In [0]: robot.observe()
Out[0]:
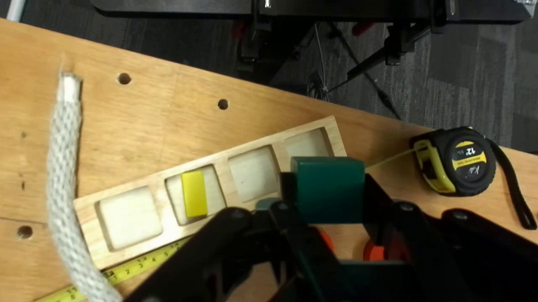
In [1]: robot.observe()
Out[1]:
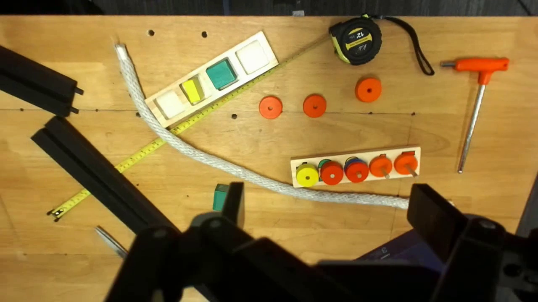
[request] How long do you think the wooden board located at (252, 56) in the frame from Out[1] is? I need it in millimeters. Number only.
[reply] 212
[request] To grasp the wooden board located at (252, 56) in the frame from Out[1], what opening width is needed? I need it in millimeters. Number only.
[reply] 54
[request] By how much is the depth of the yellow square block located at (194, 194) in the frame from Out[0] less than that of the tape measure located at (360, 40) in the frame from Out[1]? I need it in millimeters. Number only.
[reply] 200
